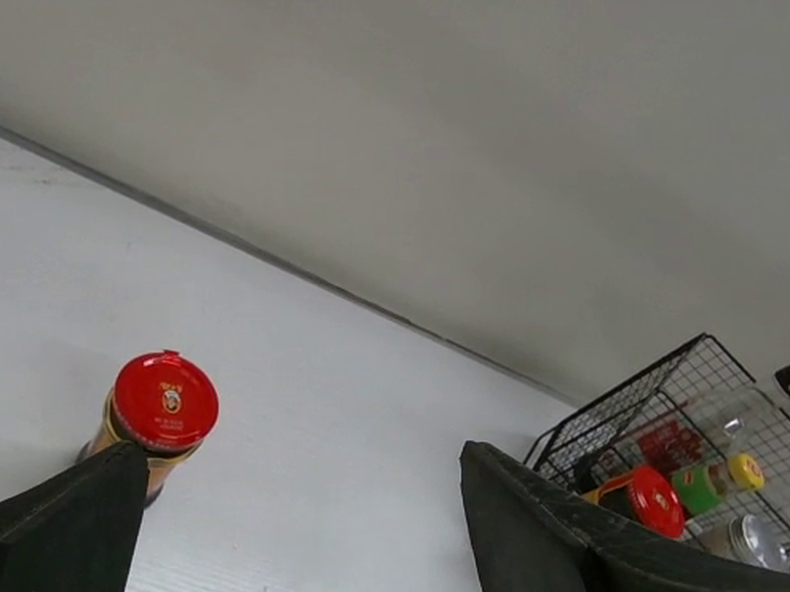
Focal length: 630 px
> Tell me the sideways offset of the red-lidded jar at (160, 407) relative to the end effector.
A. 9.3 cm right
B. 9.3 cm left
B.
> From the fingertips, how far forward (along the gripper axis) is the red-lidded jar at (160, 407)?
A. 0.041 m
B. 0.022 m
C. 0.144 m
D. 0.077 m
C.
